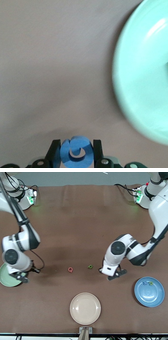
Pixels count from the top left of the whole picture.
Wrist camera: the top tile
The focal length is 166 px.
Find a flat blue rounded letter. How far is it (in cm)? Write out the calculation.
Pixel: (76, 153)
Opposite edges: (60, 156), (93, 150)
Size in the image = sqrt((93 - 60)^2 + (156 - 150)^2) = 34 px
True size ≈ 2.8 cm
Depth = focal length * true size / size in the image = 166 * 2.8 / 34 = 13.7 cm
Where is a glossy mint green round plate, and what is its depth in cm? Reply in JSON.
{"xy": [151, 70], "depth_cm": 20.4}
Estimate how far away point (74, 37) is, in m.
0.195
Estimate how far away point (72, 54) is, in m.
0.198
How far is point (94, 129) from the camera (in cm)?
21.7
